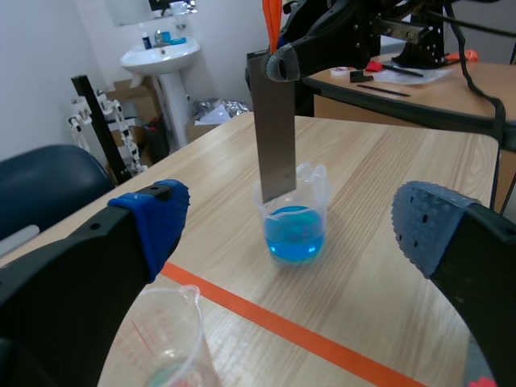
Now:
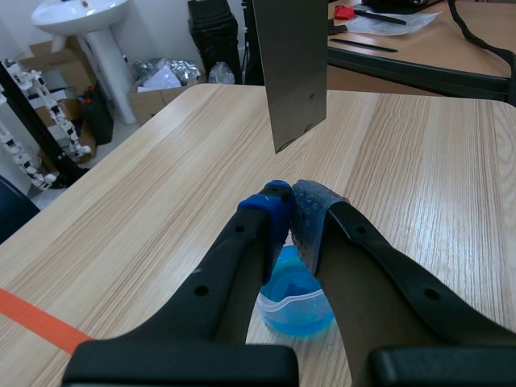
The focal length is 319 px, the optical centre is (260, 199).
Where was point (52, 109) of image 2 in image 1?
[123, 132]
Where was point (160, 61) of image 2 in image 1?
[216, 101]
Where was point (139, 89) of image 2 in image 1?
[195, 122]
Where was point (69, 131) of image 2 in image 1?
[133, 152]
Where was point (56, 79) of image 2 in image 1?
[130, 109]
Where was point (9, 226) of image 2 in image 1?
[96, 197]
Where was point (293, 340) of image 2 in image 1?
[286, 264]
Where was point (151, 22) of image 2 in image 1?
[213, 69]
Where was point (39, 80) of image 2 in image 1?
[118, 107]
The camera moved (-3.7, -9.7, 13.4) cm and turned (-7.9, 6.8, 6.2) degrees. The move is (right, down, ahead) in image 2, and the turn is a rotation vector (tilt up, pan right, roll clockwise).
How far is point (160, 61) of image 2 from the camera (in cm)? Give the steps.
Match in image 1: (216, 101)
Lens distortion: small
Without the rotation = (216, 101) rotated by (7.9, -6.8, -6.2) degrees = (159, 55)
Shift in y = 55 - 61 = -6 px, too small to triangulate
Estimated depth ≈ 224.0 cm
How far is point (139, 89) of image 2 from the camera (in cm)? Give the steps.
Match in image 1: (195, 122)
Lens distortion: small
Without the rotation = (195, 122) rotated by (7.9, -6.8, -6.2) degrees = (139, 80)
Shift in y = 80 - 89 = -9 px, too small to triangulate
Estimated depth ≈ 206.7 cm
